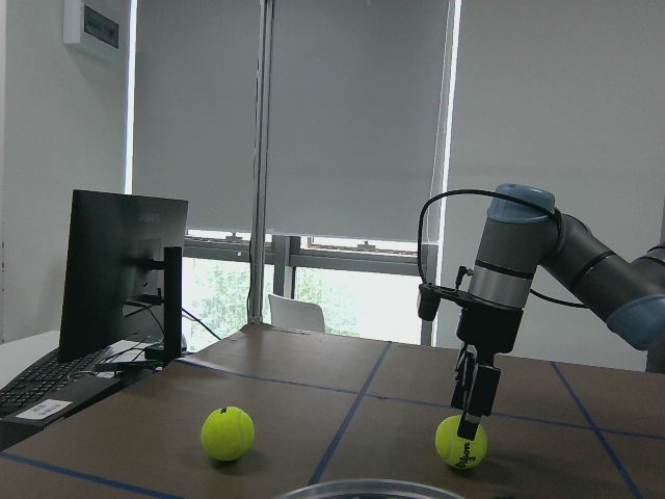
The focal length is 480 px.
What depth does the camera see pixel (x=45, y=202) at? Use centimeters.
212.4 centimeters
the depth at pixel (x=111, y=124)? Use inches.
98.7 inches
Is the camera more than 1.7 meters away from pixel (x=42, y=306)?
Yes
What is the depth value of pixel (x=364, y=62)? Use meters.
2.360 meters
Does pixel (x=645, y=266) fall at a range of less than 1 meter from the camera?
Yes
